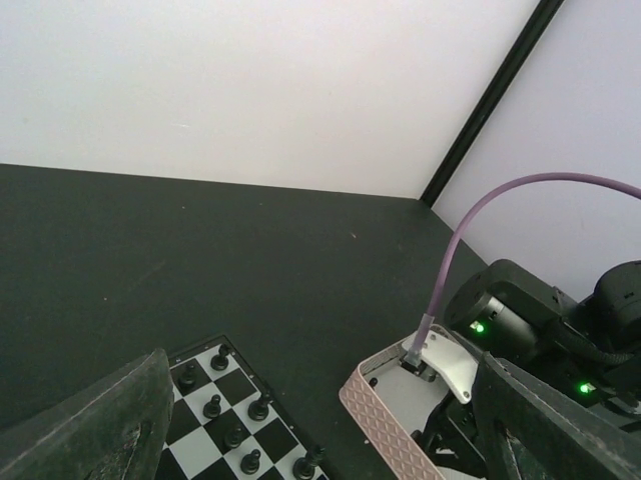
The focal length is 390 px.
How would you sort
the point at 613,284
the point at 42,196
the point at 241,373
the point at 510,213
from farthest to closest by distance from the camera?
1. the point at 510,213
2. the point at 42,196
3. the point at 241,373
4. the point at 613,284

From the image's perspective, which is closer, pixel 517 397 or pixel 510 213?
pixel 517 397

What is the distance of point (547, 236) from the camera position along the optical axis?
30.41 inches

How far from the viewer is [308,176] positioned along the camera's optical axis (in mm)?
801

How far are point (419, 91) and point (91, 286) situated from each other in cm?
66.8

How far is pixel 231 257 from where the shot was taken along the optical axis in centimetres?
54.7

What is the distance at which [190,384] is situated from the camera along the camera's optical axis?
0.36 metres

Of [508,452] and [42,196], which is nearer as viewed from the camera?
[508,452]

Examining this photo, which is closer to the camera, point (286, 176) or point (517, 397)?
point (517, 397)

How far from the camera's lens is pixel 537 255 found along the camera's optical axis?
2.582 feet

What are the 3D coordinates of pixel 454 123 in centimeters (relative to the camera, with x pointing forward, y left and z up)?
(88.3, -29.8, 27.0)

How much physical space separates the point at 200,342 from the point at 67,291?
0.15 m

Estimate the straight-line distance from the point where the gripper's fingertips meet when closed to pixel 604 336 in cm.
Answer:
25.3

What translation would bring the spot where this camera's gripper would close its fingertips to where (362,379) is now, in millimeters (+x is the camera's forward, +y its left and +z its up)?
(306, -40, -107)

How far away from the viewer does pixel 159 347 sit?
1.305ft

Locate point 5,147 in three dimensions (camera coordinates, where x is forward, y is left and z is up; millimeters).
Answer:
(532, 433, 131)

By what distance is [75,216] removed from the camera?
49.5 cm

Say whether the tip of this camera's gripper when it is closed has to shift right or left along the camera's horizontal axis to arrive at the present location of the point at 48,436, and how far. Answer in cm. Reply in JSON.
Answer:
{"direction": "left", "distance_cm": 4.0}

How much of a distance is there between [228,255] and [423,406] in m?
0.32

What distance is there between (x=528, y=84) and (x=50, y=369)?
0.92 metres

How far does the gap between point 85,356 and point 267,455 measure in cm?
19.1

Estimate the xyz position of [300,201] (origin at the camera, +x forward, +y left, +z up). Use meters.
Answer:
(0.742, 0.040, 0.078)

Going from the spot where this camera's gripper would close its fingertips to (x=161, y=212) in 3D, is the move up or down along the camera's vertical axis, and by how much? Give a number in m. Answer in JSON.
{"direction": "up", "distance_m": 0.077}

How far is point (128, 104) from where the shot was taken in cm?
56.4

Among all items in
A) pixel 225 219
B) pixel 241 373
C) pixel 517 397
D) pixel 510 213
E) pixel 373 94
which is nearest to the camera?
pixel 517 397

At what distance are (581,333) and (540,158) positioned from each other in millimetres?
628

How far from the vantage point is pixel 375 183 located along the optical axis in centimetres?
90.0
